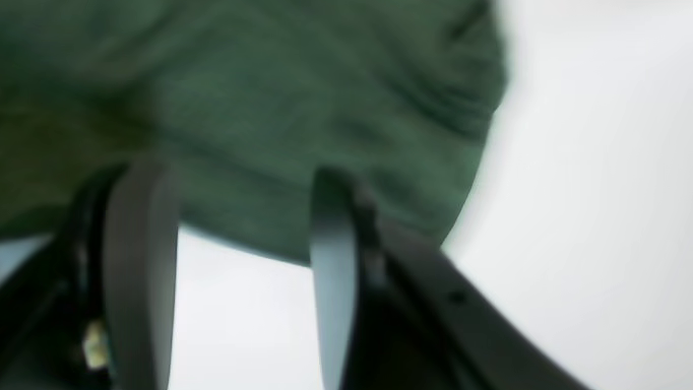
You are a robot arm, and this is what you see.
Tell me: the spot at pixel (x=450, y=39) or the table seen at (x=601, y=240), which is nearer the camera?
The spot at pixel (x=450, y=39)
